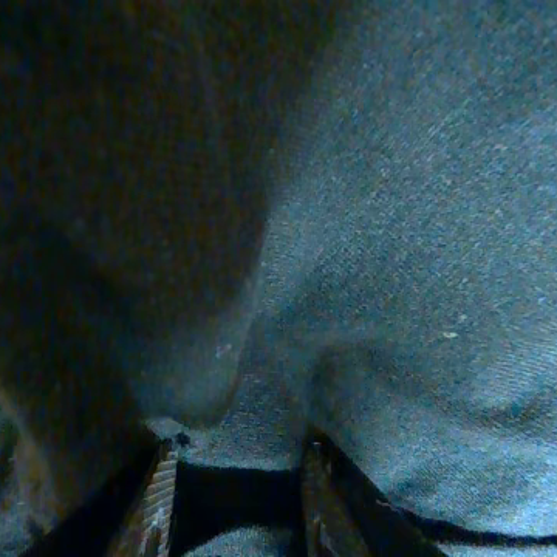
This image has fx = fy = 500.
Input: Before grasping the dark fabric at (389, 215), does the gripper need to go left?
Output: Nope.
